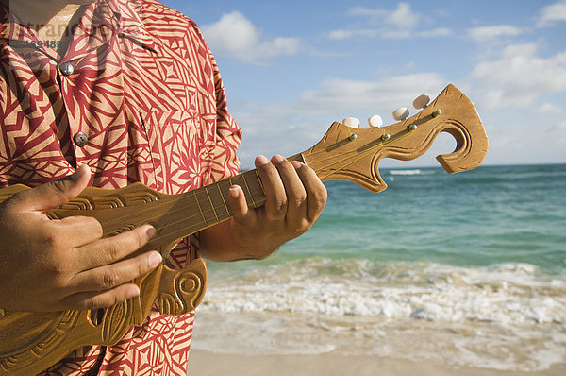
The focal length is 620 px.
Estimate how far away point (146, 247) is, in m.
0.617
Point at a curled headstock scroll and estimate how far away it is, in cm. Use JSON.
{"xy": [401, 143], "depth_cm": 66.9}
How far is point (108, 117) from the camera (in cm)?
63.1
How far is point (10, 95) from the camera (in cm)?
59.4
